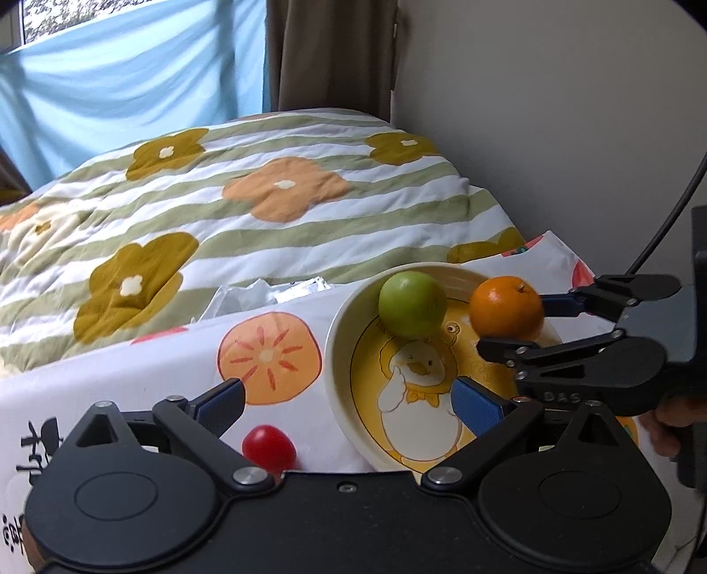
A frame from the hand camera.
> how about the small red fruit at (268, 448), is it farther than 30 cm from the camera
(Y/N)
N
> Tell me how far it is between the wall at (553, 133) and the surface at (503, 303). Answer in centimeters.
roughly 76.0 cm
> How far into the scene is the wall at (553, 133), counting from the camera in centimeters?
roughly 64.9 cm
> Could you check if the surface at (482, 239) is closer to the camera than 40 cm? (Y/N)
N
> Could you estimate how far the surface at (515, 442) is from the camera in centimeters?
roughly 7.3 cm
